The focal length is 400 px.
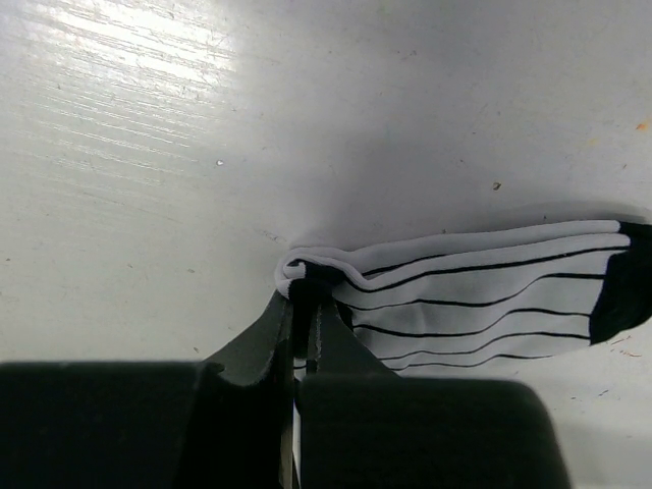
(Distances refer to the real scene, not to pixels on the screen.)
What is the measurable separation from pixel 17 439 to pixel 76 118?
105 mm

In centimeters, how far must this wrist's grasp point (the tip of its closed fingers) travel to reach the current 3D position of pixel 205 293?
4.2

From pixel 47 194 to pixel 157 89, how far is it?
54mm

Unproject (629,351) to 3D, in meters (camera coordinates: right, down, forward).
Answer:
(0.151, 0.052, 0.195)

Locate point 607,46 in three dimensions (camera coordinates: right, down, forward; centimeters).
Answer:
(7.3, -5.2, 10.1)

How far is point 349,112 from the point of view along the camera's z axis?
111 mm

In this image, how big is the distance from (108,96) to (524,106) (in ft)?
0.375

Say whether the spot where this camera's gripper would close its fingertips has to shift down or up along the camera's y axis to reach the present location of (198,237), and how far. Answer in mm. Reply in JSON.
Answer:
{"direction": "up", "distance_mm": 21}

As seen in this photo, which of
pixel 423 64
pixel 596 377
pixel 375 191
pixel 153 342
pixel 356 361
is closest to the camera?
pixel 356 361

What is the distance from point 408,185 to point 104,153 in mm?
93

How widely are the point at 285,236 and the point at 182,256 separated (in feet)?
0.127

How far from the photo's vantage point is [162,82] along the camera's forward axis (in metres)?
0.104

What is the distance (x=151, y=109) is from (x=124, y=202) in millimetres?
35

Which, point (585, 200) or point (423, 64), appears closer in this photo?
point (423, 64)

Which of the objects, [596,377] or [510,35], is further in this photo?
[596,377]

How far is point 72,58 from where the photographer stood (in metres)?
0.099

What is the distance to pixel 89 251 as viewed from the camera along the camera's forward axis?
14.2 centimetres

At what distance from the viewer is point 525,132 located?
117mm

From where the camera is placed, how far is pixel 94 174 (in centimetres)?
12.2

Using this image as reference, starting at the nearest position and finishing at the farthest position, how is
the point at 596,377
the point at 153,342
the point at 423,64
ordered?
the point at 423,64, the point at 153,342, the point at 596,377

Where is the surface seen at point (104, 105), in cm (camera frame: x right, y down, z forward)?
(-6.0, -3.9, 10.7)

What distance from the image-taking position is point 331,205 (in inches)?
5.19

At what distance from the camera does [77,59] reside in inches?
3.92

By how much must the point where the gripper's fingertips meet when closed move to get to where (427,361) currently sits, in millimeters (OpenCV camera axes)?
(52, 34, 30)

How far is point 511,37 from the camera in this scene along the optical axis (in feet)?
0.325

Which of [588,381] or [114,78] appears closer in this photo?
[114,78]

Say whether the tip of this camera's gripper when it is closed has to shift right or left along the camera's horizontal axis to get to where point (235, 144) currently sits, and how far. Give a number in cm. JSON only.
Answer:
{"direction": "left", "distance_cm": 2.0}
